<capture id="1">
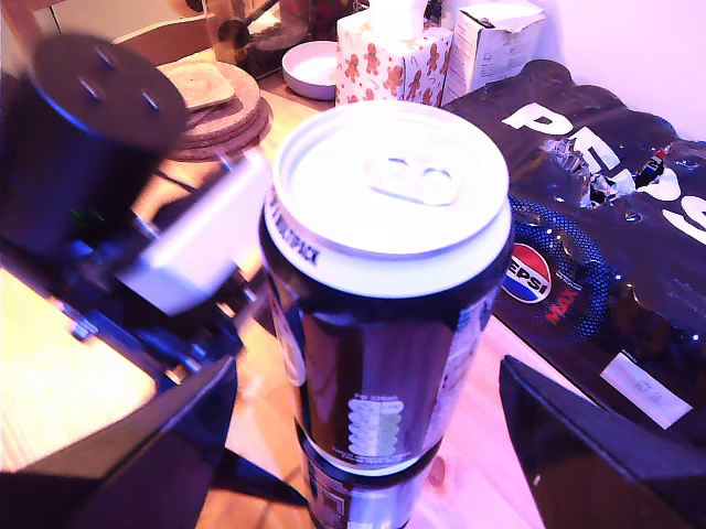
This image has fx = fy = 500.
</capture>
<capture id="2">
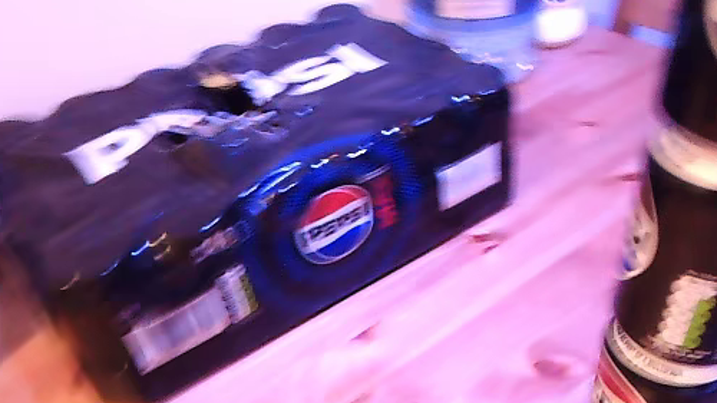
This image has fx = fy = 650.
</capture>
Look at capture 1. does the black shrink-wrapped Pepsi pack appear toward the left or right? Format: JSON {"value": "right"}
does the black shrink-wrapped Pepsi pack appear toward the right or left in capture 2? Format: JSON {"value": "left"}
